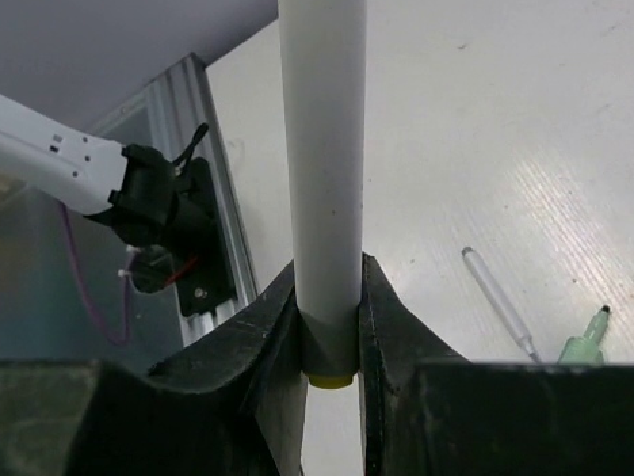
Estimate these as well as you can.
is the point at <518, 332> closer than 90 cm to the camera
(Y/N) Y
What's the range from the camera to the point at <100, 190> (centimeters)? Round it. Roughly 50 cm
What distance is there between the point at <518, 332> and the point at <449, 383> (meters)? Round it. Roughly 0.43 m
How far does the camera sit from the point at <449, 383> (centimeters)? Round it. Roughly 3 cm
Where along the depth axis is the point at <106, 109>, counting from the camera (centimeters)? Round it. Roughly 83 cm
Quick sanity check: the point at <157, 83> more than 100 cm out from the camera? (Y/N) N
